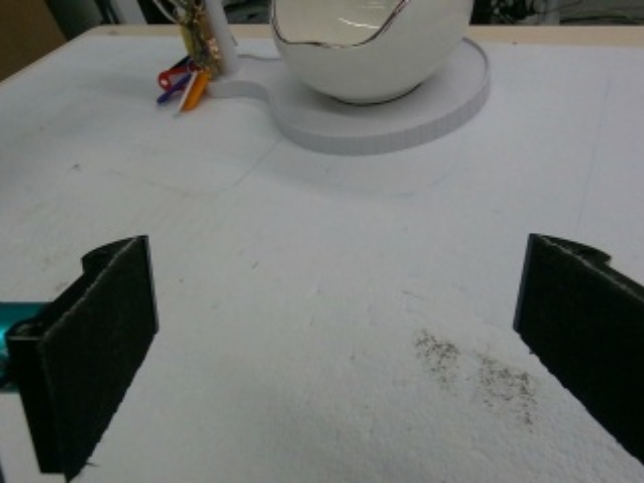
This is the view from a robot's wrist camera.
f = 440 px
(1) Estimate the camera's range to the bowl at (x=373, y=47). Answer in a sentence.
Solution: The depth of the bowl at (x=373, y=47) is 0.258 m.
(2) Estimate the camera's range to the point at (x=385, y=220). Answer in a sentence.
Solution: The depth of the point at (x=385, y=220) is 0.255 m.
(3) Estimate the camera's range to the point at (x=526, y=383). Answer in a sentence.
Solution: The depth of the point at (x=526, y=383) is 0.180 m.
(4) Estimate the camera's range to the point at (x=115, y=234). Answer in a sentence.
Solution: The depth of the point at (x=115, y=234) is 0.288 m.
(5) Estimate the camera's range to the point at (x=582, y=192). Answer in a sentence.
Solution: The depth of the point at (x=582, y=192) is 0.244 m.
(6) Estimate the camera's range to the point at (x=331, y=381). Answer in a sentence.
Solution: The depth of the point at (x=331, y=381) is 0.193 m.
